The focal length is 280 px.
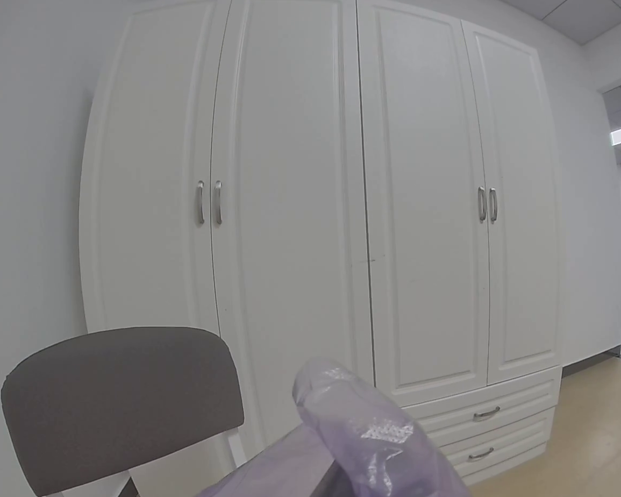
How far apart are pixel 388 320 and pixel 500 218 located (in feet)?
1.630

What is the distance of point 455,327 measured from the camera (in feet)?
2.395

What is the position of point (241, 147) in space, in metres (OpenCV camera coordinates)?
(-0.183, -0.262, 0.728)

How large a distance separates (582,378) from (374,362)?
6.103 feet

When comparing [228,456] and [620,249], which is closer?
[228,456]

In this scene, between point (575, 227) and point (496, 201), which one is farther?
point (575, 227)

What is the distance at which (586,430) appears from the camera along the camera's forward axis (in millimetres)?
730

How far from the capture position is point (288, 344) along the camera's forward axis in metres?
0.700

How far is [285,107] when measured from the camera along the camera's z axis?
29.23 inches

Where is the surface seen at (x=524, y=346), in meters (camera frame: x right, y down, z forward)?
(0.737, 0.322, 0.740)

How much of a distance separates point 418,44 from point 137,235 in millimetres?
1006

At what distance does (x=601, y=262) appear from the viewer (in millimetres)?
1380

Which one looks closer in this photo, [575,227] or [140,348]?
[140,348]

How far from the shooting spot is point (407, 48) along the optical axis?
30.74 inches

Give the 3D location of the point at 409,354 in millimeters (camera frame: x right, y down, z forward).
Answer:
(276, 298, 716)

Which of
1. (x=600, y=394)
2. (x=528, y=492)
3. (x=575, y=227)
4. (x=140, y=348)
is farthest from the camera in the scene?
(x=575, y=227)

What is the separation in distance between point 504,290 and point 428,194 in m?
0.404

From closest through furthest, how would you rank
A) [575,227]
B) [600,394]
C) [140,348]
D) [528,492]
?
[140,348] → [528,492] → [600,394] → [575,227]

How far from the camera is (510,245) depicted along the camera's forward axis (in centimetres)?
75.9

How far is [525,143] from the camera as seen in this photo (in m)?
0.789

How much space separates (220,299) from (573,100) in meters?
2.680

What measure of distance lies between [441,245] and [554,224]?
516 mm

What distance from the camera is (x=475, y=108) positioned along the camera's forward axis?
78.2cm
